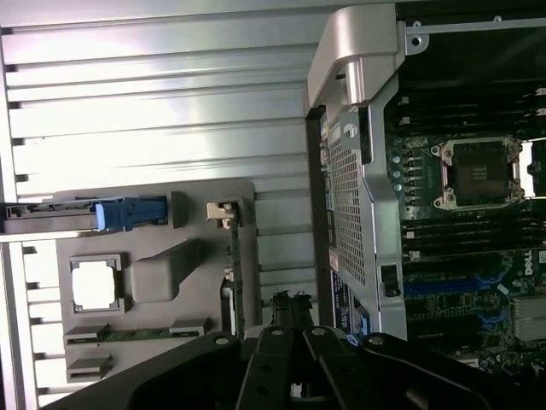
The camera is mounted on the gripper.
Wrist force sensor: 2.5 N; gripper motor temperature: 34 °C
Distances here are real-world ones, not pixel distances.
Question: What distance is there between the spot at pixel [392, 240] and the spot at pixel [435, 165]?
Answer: 19.0cm

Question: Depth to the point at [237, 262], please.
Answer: 30.4cm

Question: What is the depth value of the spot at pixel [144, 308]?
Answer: 36.8cm

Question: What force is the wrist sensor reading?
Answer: 2.5 N

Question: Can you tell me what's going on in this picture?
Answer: A robot gripper is above a ridged metallic surface, with an open Dell computer on the right and a grey tray of computer parts on the left.

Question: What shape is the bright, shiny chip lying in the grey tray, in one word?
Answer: Square

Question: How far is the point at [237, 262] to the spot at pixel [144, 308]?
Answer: 14.1cm

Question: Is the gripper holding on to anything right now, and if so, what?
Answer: No, it doesn't appear to be holding anything.

